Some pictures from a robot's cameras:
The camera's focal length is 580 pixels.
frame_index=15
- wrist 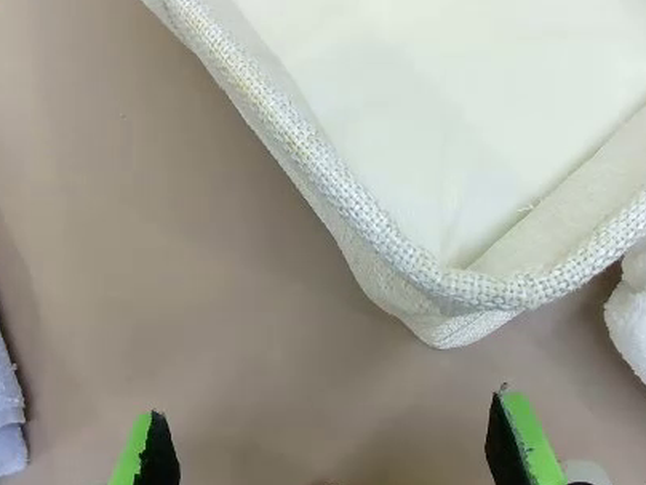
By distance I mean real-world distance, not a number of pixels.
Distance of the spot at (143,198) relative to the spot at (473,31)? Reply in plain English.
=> The spot at (473,31) and the spot at (143,198) are 17.3 cm apart.
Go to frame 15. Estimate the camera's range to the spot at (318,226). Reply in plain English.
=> Along the camera's viewing axis, the spot at (318,226) is 25.3 cm out.
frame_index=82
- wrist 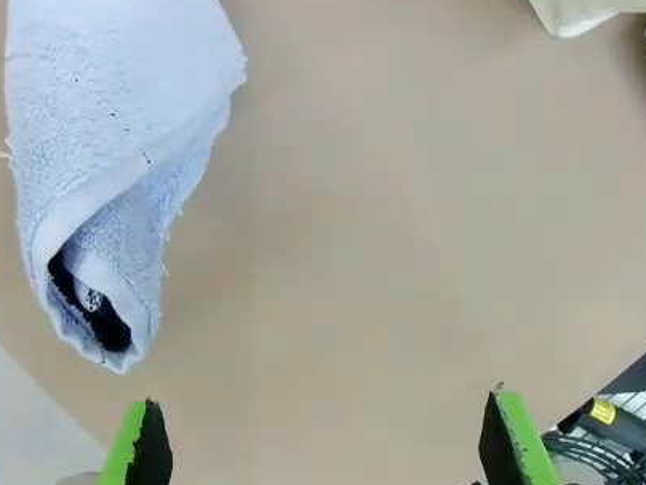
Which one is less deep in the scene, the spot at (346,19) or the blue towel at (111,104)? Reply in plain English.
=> Depth-wise, of the spot at (346,19) and the blue towel at (111,104), the nearer is the blue towel at (111,104).
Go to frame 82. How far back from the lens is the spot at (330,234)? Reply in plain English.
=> The distance between the lens and the spot at (330,234) is 34.5 cm.
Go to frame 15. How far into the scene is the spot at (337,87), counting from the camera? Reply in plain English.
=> From where the picture was taken, the spot at (337,87) is about 25.4 cm away.
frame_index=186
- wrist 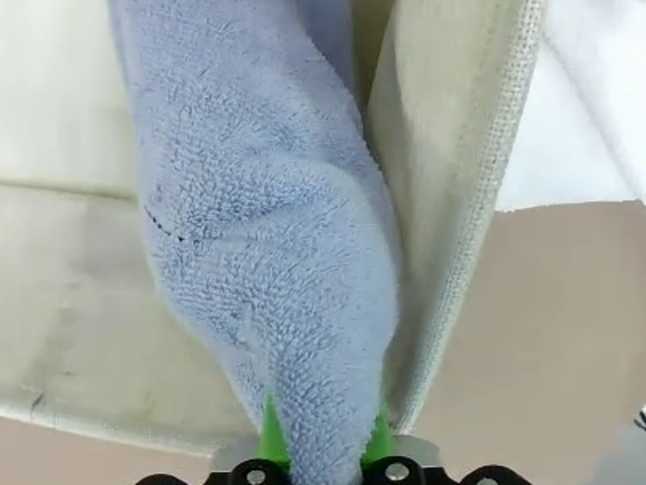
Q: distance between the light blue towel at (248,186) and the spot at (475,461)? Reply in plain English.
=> The straight-line distance between the light blue towel at (248,186) and the spot at (475,461) is 40.3 cm.
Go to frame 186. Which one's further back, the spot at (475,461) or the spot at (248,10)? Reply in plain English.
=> Ranking the spot at (475,461) and the spot at (248,10) by depth, the farther comes out as the spot at (475,461).
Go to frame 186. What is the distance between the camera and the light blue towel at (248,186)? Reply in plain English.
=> Measured from the camera, the light blue towel at (248,186) is 13.8 cm away.
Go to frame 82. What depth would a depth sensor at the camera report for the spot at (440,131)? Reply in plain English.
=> Along the camera's viewing axis, the spot at (440,131) is 33.7 cm out.
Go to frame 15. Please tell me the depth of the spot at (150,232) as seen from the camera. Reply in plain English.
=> The camera's distance to the spot at (150,232) comes out to 26.3 cm.
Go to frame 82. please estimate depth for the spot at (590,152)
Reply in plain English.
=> Measured from the camera, the spot at (590,152) is 36.2 cm away.
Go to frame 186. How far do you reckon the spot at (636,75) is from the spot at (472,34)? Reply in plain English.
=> The spot at (636,75) and the spot at (472,34) sit about 9.3 cm from each other.
